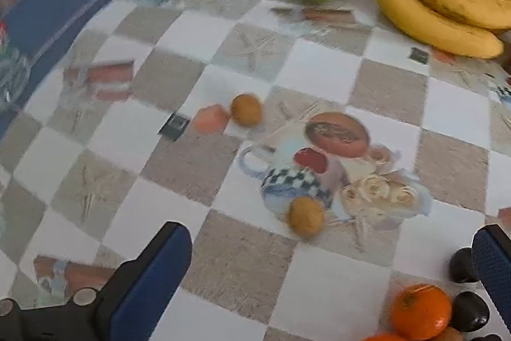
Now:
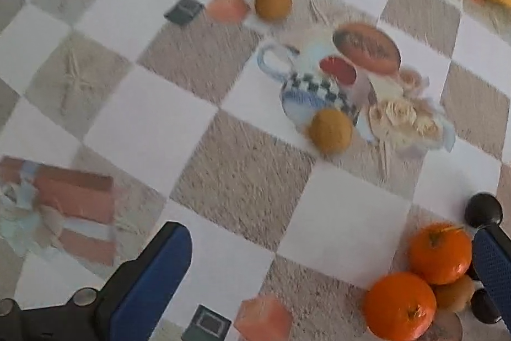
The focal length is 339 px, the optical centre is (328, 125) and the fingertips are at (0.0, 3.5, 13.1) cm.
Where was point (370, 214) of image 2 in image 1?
[351, 285]
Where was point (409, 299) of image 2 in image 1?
out of view
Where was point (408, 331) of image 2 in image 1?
out of view
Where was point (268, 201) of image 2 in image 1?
[257, 282]
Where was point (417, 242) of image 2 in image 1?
[396, 305]
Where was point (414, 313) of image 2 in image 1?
out of view
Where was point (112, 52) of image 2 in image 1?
[118, 167]
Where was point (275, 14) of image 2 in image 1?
[250, 120]
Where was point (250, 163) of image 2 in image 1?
[240, 251]
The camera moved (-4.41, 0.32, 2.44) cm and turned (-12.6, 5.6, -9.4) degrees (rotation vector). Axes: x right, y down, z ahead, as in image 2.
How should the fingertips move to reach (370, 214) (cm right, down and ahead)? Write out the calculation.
Same point in image 1: (351, 285)
Lens distortion: large, but it has little effect on this depth
With the camera's turn undone = (351, 285) rotated by (12.6, -5.6, 9.4) degrees = (299, 200)
Parallax in x = 299 − 370 = -71 px
Pixels from centre = 299 − 328 = -29 px
Depth = (focal length × move right − pixels from centre × move ahead) ÷ parallax = (339 × (-4.41) − (-29) × 2.44) ÷ (-71) = (-1494.99 − (-70.76)) ÷ (-71) = -1424.23 ÷ (-71) = 20.1 cm
Right of the camera ≈ 2.5 cm
Down from the camera ≈ 5.4 cm
Offset = (right, down, depth) − fingertips = (2.5, 5.4, 20.1) − (0.0, 3.5, 13.1) = (2.5, 1.9, 7.0) cm
Between the fingers? no
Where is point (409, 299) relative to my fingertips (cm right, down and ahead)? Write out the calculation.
Same point in image 1: out of view, so can't triangulate
Depth by eye ≈ 15.1 cm
Right of the camera ≈ 4.1 cm
Down from the camera ≈ 8.8 cm
Offset = (right, down, depth) − fingertips = (4.1, 8.8, 15.1) − (0.0, 3.5, 13.1) = (4.1, 5.3, 2.0) cm
Between the fingers? no
